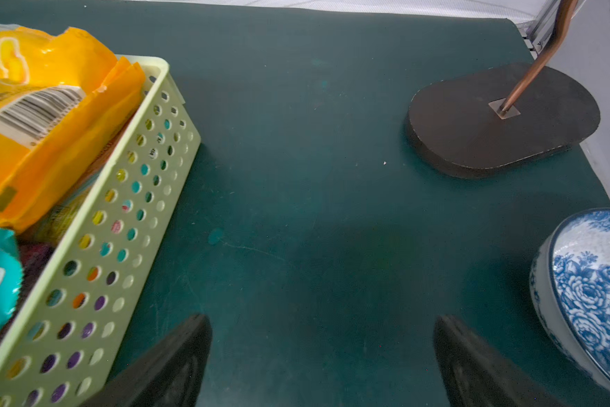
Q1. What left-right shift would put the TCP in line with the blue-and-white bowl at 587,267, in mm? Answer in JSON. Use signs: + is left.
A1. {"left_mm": -211}

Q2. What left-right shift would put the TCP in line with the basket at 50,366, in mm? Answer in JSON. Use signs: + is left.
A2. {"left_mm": 147}

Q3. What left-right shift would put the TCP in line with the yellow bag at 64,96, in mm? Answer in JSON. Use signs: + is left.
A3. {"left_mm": 164}

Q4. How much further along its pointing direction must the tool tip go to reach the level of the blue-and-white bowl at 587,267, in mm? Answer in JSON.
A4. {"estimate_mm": 79}

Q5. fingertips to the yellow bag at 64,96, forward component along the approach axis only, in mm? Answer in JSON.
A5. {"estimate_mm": 96}

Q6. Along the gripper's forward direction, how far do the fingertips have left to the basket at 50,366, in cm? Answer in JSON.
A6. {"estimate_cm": 1.2}

